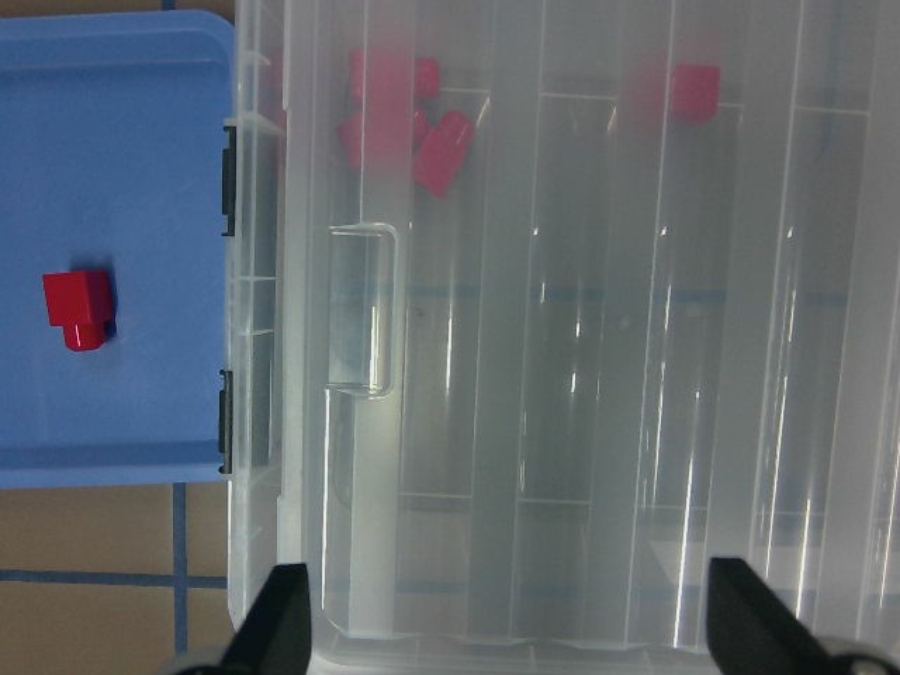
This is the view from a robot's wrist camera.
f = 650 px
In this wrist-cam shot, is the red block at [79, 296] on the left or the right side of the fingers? left
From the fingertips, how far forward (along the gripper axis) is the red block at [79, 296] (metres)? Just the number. 0.307
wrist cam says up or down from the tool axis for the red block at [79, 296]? up
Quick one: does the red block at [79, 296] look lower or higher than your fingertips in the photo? higher
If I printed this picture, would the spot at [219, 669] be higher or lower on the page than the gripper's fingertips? lower
